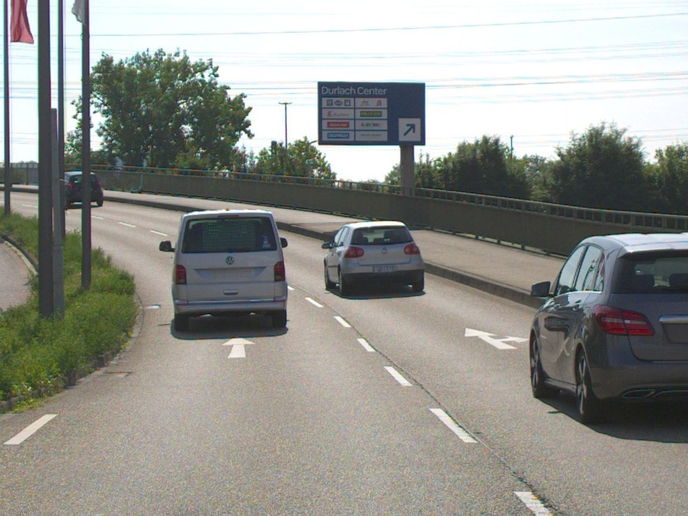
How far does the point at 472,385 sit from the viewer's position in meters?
18.9

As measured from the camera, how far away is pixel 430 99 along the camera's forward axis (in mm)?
66284

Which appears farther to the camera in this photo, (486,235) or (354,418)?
(486,235)

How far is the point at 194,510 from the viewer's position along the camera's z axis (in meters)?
10.9

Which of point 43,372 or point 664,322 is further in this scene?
point 43,372

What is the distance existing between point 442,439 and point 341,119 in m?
51.6

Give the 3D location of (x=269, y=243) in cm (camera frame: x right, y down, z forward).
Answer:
(-117, -23, 3229)

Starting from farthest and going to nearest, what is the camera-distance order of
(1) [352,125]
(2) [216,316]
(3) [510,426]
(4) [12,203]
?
(4) [12,203]
(1) [352,125]
(2) [216,316]
(3) [510,426]

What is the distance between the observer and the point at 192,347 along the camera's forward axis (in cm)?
2545

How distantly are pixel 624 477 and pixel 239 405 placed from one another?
17.7 ft

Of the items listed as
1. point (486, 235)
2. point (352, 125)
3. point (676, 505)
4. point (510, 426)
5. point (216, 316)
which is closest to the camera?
point (676, 505)

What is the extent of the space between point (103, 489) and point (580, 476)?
286cm

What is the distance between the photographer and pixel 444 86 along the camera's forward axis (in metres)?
66.4

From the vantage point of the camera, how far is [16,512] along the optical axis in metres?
10.7

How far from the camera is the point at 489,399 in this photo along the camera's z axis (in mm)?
17440

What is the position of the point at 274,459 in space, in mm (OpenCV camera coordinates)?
(-445, 1279, 13178)

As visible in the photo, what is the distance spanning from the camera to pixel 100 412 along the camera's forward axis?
16.4 meters

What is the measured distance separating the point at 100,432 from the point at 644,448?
3.86 meters

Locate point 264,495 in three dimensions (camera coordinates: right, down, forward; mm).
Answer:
(-443, 1318, 11505)

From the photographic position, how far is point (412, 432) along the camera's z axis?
1479 centimetres

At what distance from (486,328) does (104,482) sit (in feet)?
52.8

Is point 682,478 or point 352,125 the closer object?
point 682,478

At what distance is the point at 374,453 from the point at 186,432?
1.90m
